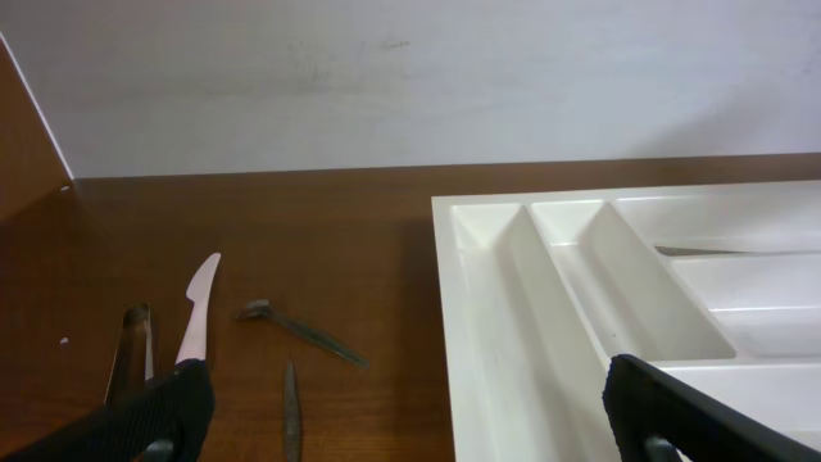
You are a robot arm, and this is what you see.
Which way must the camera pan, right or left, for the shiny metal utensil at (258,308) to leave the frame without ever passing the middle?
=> Right
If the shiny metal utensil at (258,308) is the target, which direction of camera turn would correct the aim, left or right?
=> Left
